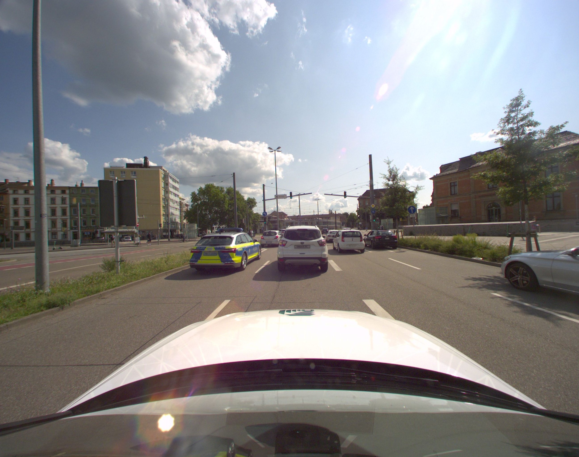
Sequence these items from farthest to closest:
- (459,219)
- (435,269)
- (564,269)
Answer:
(459,219)
(435,269)
(564,269)

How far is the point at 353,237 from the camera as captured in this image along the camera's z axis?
43.1 feet

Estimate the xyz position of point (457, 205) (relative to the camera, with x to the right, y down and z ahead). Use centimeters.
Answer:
(3112, -410, 4116)

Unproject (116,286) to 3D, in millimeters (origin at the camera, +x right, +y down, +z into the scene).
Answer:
(-4596, 1522, 5609)

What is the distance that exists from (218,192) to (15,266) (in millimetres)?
68686

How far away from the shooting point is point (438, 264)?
28.7ft

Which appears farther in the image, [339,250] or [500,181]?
[339,250]

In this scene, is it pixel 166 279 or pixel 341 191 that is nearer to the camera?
pixel 166 279

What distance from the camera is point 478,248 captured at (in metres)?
10.4

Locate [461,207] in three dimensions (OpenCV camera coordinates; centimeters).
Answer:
(3126, -359, 4028)

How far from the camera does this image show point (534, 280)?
4.90 metres

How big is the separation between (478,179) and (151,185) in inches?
3225

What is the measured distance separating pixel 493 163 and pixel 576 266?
563cm

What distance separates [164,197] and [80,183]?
25.4 metres

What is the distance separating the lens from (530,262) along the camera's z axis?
5.17 m

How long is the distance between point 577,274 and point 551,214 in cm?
4018

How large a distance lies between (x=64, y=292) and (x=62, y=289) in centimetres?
45

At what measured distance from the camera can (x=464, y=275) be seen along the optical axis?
6.74 meters

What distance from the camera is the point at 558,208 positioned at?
29716 mm

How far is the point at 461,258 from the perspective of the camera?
33.0 feet

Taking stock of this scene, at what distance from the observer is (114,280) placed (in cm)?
618

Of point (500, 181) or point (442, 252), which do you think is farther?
point (442, 252)

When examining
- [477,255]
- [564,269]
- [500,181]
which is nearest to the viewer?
[564,269]
